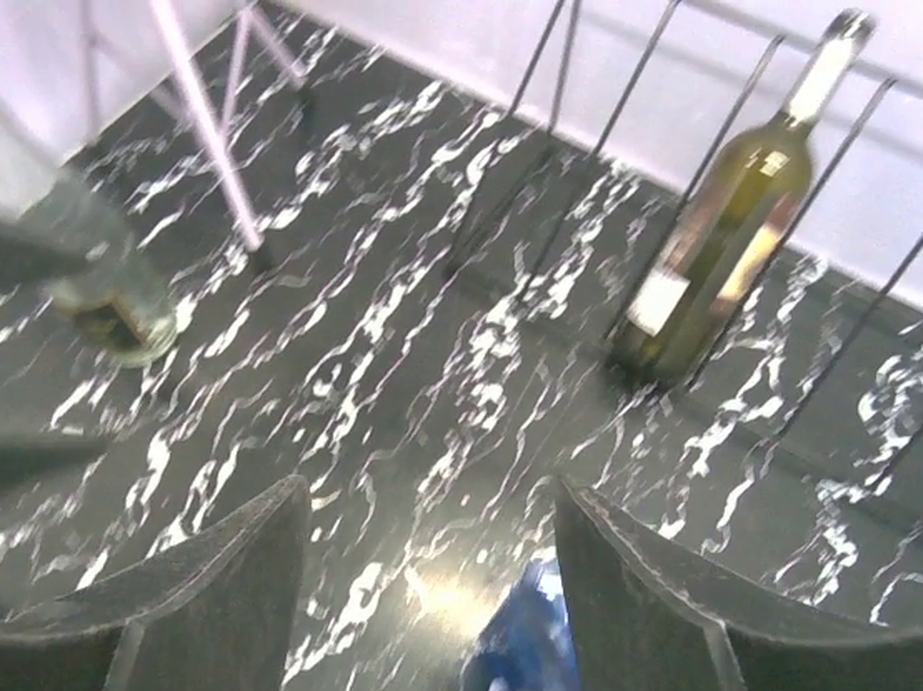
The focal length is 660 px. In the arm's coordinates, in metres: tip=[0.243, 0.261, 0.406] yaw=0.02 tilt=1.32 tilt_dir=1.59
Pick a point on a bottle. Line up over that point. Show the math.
Bottle: at (733, 220)
Going straight down, the gripper lands at: (435, 656)
Gap right in the picture ≈ 0.227 m
Gap up in the picture ≈ 0.296 m
Picture right, in the arm's axes = (cos(yaw), sin(yaw)) = (cos(0.02), sin(0.02)) = (1.000, 0.020)
Picture up, in the arm's axes = (-sin(yaw), cos(yaw)) = (-0.020, 1.000)
Move = gap right × picture right + gap up × picture up = 0.227 × (1.000, 0.020) + 0.296 × (-0.020, 1.000) = (0.221, 0.301) m
Target = tip + move = (0.243, 0.261) + (0.221, 0.301) = (0.464, 0.562) m
Length of the move = √(0.221² + 0.301²) = 0.373 m
Lined up already (within 0.02 m)? 0.373 ≥ 0.02, so no
